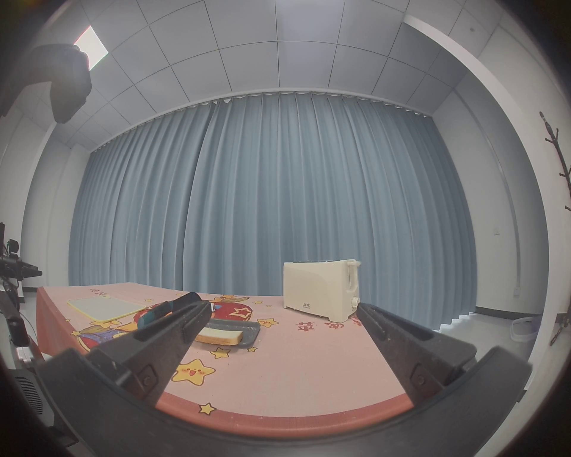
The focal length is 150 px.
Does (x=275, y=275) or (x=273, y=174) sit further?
(x=273, y=174)

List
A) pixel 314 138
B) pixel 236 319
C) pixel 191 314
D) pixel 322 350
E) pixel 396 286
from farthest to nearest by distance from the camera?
pixel 314 138
pixel 396 286
pixel 236 319
pixel 322 350
pixel 191 314

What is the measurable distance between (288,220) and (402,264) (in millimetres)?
1046

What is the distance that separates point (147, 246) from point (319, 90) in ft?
8.207

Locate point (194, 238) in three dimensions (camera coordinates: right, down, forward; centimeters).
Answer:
(-76.2, 8.5, 117.1)

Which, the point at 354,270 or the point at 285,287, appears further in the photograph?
the point at 285,287

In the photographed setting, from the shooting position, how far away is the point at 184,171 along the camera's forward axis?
1.301 m

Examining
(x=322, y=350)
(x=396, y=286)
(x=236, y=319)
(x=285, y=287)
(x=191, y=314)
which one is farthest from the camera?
(x=396, y=286)

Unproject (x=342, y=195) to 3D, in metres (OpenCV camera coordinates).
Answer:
(0.468, -0.265, 1.208)

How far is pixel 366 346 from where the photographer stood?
0.217 metres

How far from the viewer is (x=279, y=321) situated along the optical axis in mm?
362

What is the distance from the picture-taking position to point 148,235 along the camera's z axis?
3.948 ft

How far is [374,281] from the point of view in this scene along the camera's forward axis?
3.634ft

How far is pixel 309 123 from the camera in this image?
4.399 ft

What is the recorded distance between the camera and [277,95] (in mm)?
1472

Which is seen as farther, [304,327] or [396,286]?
[396,286]

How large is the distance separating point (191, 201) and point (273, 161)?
0.804 meters

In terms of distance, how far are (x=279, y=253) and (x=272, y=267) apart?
0.119 metres

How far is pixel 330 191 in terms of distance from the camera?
121.8 cm

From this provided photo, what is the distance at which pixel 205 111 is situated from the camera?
1478mm

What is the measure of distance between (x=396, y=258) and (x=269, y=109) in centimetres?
193.0

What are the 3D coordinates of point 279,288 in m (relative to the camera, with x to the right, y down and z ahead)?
(-0.044, 0.448, 1.099)

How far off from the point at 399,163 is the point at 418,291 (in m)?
1.208
